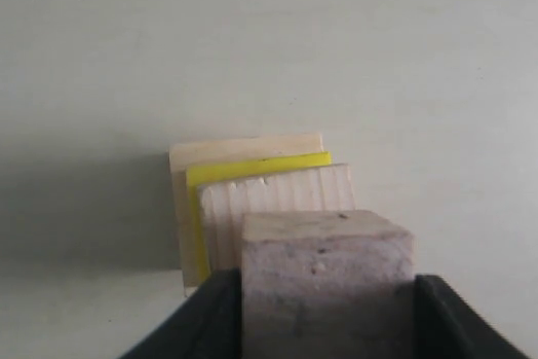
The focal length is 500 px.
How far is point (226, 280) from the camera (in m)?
0.108
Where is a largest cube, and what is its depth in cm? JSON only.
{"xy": [327, 276], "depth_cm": 10.7}
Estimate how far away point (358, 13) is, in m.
0.357
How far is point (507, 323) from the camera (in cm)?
39.5
